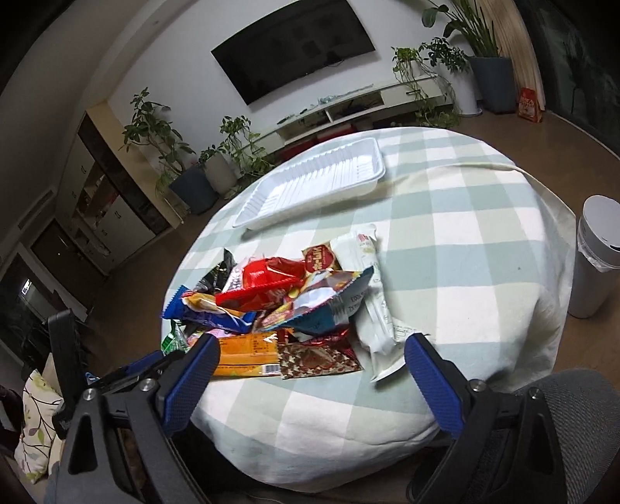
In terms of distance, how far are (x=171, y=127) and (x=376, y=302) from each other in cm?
310.9

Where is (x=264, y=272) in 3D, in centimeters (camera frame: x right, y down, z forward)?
(-3.8, 0.3, 19.5)

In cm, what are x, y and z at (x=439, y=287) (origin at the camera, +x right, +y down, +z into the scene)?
(11.2, 1.6, 18.4)

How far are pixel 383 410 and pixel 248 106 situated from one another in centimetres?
267.8

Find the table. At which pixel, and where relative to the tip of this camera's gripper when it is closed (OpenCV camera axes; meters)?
(465, 232), offset (0.159, -0.074, 0.077)

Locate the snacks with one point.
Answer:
[278, 306]

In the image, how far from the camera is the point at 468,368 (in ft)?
0.41

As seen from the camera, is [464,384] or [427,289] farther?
[427,289]

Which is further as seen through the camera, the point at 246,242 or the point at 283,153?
the point at 283,153

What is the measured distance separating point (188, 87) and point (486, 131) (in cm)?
291.5

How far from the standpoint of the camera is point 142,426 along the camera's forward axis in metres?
0.04

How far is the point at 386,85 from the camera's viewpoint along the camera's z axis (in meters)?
1.52

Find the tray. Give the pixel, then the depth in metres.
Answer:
[314,181], 0.443 metres

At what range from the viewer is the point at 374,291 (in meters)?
0.16

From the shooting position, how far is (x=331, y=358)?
16.4cm

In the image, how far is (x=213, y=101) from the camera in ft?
6.33

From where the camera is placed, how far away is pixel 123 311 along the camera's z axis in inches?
82.88

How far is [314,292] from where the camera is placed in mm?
158

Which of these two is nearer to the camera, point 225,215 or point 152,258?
point 225,215

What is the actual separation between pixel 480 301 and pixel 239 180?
8.786 feet
